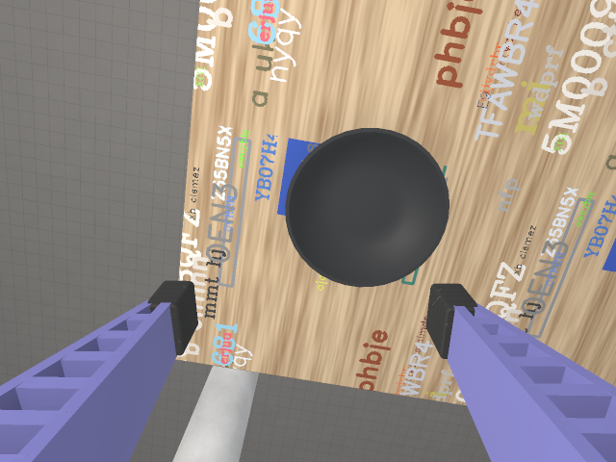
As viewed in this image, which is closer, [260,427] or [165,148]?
[165,148]

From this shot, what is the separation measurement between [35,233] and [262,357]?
1015mm

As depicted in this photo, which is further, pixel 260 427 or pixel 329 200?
pixel 260 427

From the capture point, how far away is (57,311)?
1133mm

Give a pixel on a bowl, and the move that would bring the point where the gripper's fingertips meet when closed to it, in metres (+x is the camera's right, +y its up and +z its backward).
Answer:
(367, 207), offset (0.049, 0.045, -0.192)

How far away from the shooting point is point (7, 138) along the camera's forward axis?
0.987 meters

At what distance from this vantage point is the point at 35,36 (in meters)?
0.915

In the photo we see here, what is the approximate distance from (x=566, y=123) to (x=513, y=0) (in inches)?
4.06

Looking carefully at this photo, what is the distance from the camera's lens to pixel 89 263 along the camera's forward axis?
3.560ft

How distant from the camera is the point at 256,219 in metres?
0.327

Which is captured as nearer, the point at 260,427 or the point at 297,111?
the point at 297,111

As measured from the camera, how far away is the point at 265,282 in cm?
34.4

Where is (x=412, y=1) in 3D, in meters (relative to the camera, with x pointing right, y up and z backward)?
(0.077, 0.169, -0.276)

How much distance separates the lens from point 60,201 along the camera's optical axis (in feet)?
3.392

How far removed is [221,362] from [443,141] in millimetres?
289

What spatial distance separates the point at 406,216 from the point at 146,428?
4.309ft

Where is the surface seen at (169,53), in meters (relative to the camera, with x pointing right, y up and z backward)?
(-0.339, 0.436, -0.919)

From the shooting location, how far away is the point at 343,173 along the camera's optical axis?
31.0 centimetres
